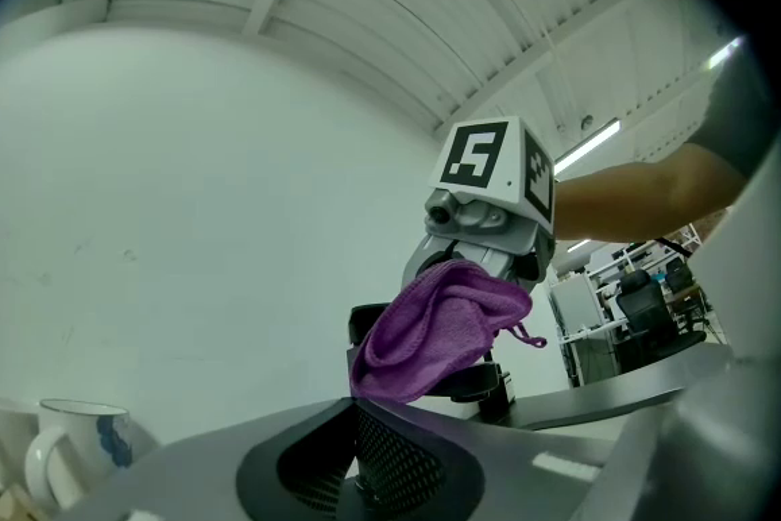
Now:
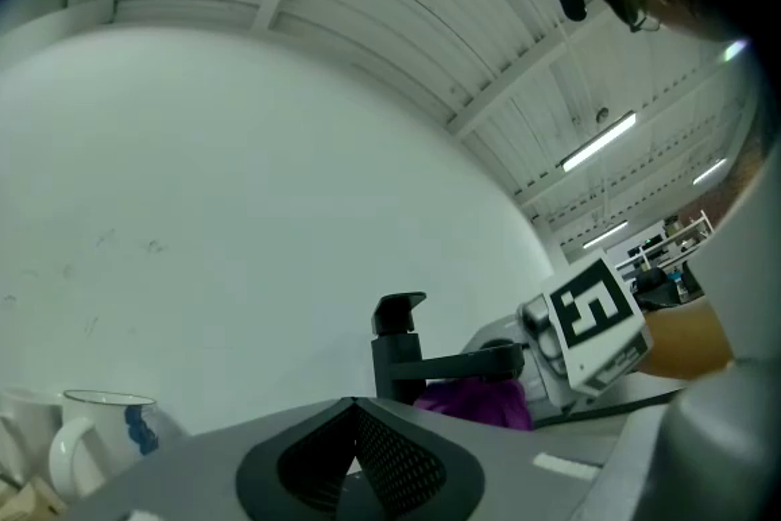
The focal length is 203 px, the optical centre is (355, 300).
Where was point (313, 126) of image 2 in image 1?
[295, 133]
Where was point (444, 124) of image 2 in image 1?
[430, 132]
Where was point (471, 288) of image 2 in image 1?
hidden
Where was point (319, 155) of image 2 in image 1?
[298, 163]
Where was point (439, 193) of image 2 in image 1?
[420, 201]
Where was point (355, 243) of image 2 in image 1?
[331, 251]
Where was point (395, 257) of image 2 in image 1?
[373, 265]
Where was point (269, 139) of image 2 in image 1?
[248, 146]
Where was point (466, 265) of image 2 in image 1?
hidden
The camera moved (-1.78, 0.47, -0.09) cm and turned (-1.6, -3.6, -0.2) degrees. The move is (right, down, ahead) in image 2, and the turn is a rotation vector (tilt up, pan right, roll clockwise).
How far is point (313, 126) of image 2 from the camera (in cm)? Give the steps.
In image 1: (295, 133)
Lens distortion: too large to triangulate
Depth ≈ 40.2 cm
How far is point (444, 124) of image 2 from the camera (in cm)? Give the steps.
In image 1: (430, 132)
Lens distortion: too large to triangulate
Depth ≈ 158.4 cm
